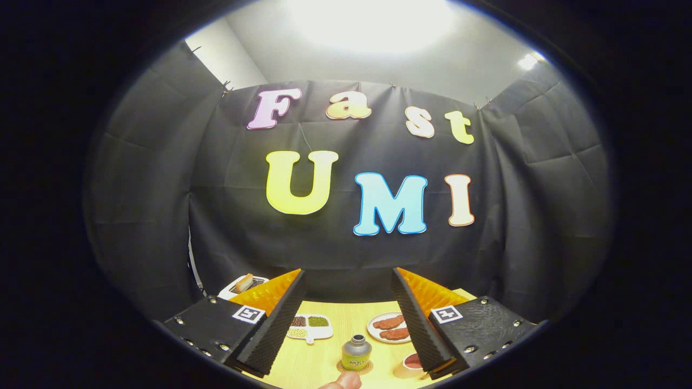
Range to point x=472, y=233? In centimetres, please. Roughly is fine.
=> about 74 cm
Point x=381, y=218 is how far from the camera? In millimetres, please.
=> about 677 mm
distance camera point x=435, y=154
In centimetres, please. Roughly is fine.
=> about 76 cm
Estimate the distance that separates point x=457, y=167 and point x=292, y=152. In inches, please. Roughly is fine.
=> about 31 in
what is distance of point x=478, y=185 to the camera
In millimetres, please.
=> about 782 mm
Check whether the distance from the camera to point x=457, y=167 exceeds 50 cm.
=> yes
